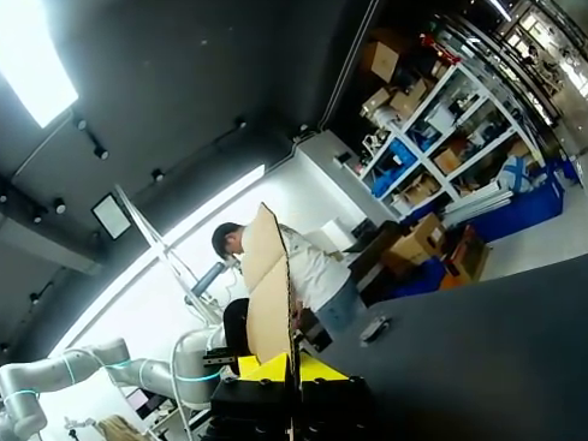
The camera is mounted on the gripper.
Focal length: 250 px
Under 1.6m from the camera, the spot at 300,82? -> no
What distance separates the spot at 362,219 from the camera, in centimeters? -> The camera is 365.4cm from the spot at 362,219.
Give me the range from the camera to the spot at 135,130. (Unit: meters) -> Roughly 2.205m from the viewpoint.
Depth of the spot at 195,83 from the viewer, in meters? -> I'd say 2.315m.
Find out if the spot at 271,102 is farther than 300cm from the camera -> yes
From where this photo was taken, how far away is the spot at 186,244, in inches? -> The spot at 186,244 sits about 129.4in away.
